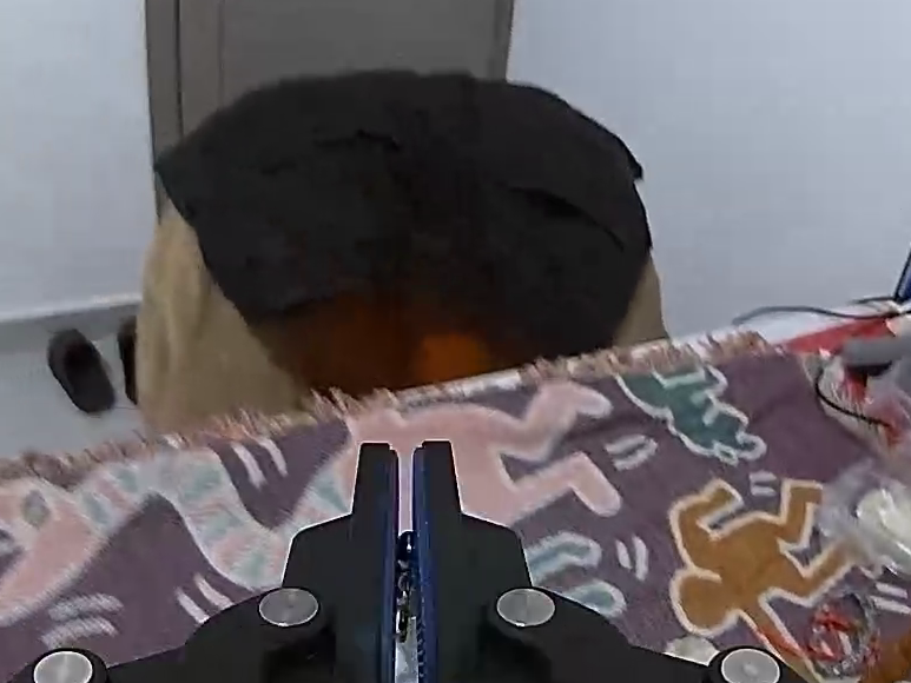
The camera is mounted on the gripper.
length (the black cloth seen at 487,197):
494mm
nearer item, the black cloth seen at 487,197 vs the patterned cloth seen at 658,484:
the patterned cloth
